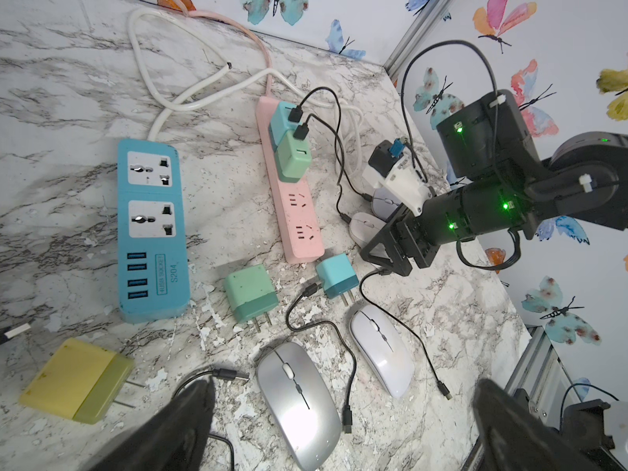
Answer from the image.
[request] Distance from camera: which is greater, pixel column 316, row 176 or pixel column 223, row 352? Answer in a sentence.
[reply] Between pixel column 316, row 176 and pixel column 223, row 352, the one lying at greater depth is pixel column 316, row 176.
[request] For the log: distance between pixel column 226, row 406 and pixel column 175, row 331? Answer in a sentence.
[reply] The vector from pixel column 226, row 406 to pixel column 175, row 331 has a length of 7.9 centimetres.
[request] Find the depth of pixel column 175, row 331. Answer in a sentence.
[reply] The image puts pixel column 175, row 331 at a depth of 25.2 centimetres.
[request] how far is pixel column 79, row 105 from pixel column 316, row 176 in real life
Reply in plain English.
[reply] Straight-line distance, pixel column 316, row 176 to pixel column 79, row 105: 27.2 centimetres.
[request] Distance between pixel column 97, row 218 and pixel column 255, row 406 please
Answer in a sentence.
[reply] The Euclidean distance from pixel column 97, row 218 to pixel column 255, row 406 measures 21.9 centimetres.
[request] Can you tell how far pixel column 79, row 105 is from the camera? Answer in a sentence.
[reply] Seen from the camera, pixel column 79, row 105 lies at a depth of 29.3 centimetres.
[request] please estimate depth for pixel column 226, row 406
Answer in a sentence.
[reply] Looking through the camera, pixel column 226, row 406 is about 24.6 centimetres away.
